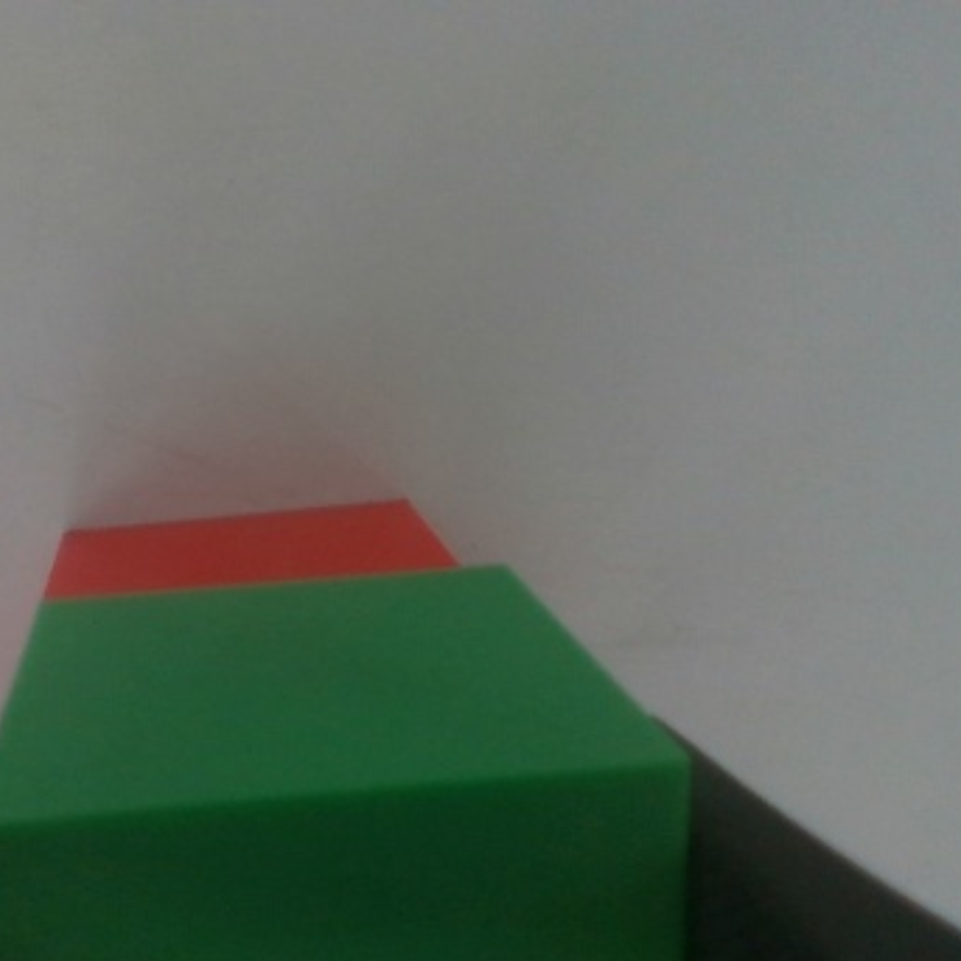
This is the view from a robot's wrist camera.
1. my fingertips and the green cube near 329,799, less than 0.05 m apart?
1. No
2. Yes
2
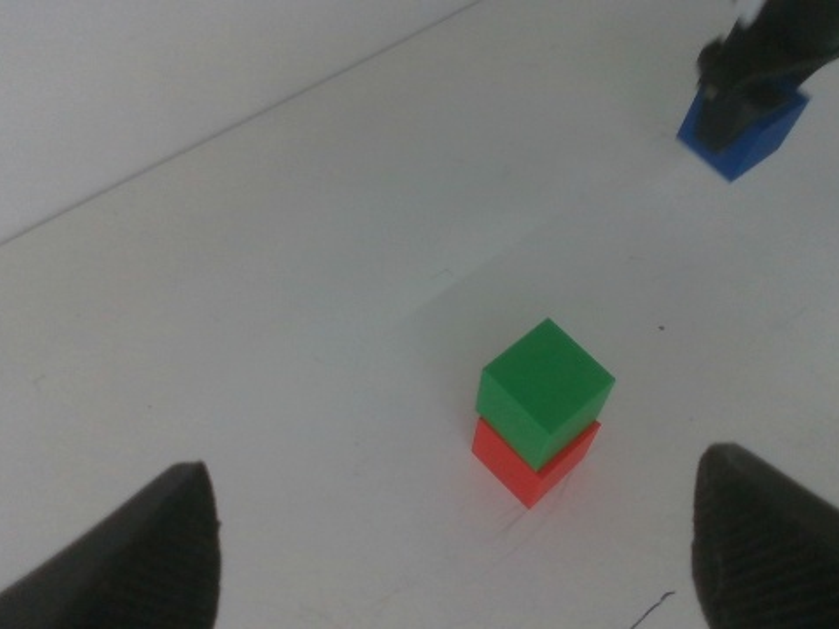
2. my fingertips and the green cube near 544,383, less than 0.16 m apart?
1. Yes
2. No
2
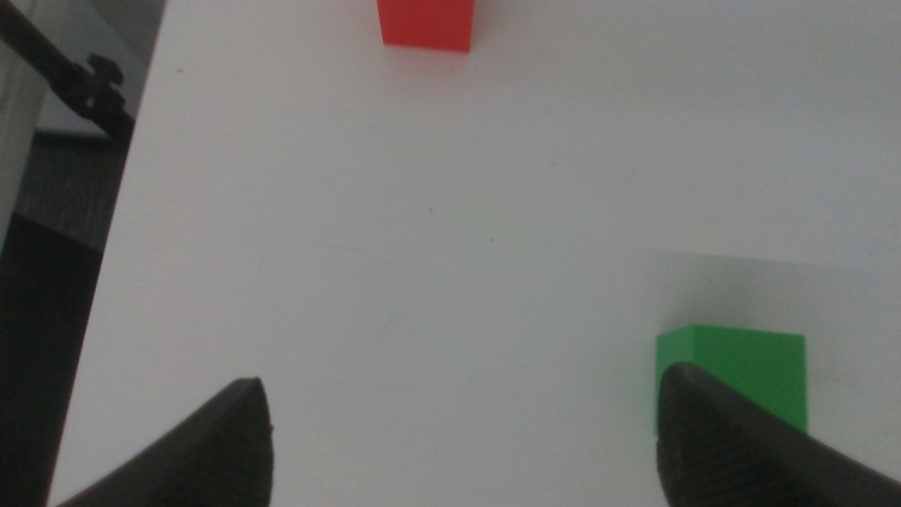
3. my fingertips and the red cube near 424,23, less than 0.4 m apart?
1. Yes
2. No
1
